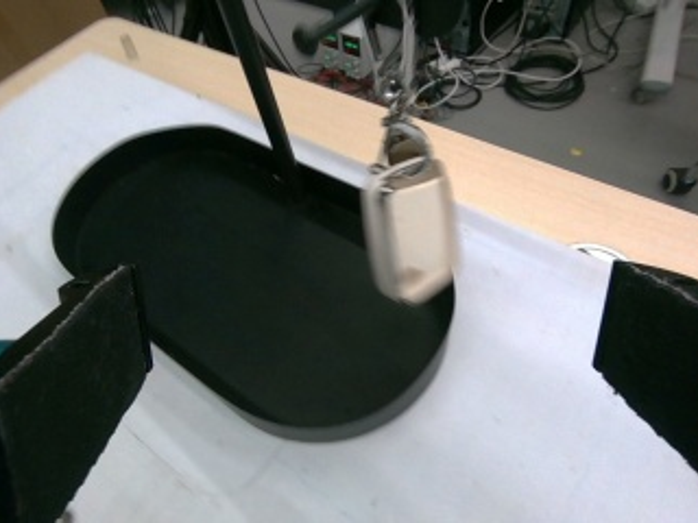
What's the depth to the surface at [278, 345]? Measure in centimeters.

It's 28.0cm away.

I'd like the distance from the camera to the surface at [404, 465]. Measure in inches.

Depth: 9.4in.

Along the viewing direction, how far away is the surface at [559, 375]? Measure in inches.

I'd say 10.1in.

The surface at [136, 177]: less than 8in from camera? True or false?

false

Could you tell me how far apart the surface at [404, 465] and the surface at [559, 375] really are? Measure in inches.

The distance is about 3.7in.

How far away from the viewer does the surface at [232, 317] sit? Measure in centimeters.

It's 29.5cm away.

